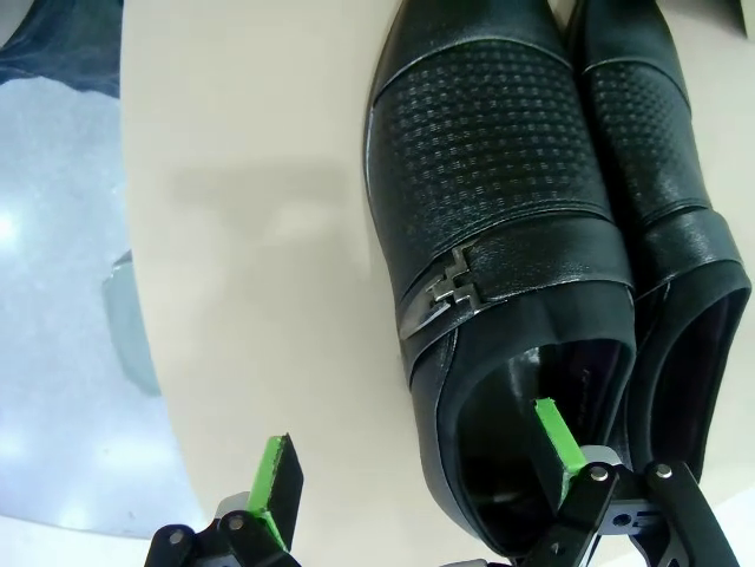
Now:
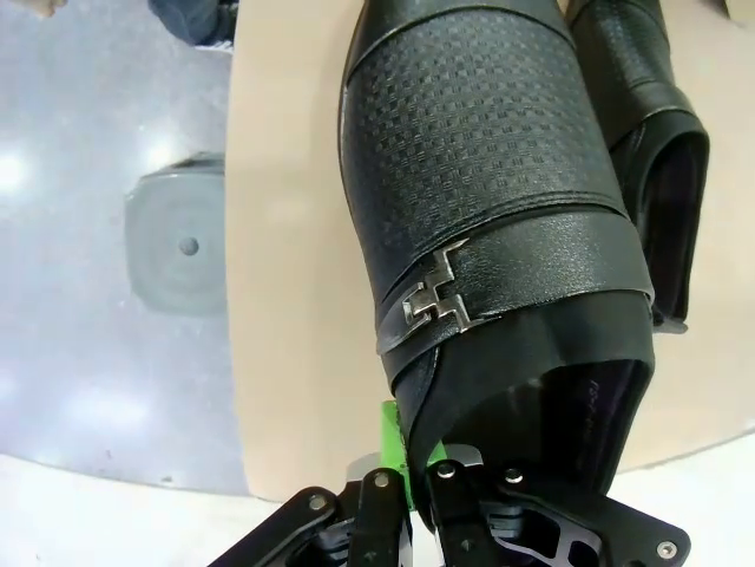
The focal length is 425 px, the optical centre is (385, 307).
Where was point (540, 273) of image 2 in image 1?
moved
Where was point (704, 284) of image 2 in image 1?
hidden
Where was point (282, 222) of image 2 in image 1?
[227, 409]
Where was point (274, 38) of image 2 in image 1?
[167, 194]
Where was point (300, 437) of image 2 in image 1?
out of view
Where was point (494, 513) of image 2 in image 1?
on the gripper
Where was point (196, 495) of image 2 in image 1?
hidden
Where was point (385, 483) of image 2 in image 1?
on the gripper
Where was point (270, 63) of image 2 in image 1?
[170, 228]
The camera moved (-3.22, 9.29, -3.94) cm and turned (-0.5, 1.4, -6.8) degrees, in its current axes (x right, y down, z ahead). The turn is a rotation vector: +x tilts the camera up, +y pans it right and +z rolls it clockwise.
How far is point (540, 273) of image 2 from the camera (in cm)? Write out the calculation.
Same point in image 1: it moved, so can't triangulate
Depth by eye ~ 9.3 cm
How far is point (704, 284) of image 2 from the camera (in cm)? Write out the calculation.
Same point in image 1: hidden, so can't triangulate
Depth by eye ~ 31.0 cm
